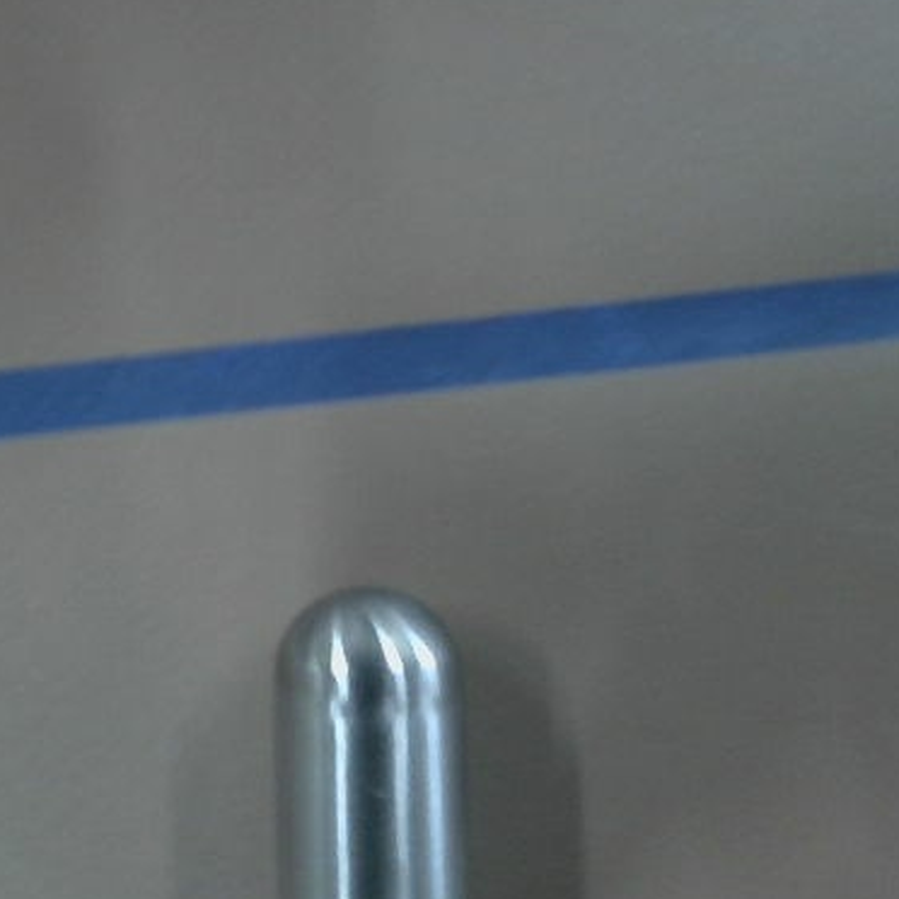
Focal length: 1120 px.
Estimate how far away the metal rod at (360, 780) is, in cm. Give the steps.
True span ≈ 2.4 cm
Edge pixels: (279, 782), (460, 779)
Apparent span = √((460 - 279)² + (782 - 779)²) = 181 px
Distance from the camera = focal length × true span / apparent span = 1120 × 2.4 / 181 = 14.9 cm
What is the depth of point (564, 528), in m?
0.162
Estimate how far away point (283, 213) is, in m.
0.165
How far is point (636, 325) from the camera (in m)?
0.163
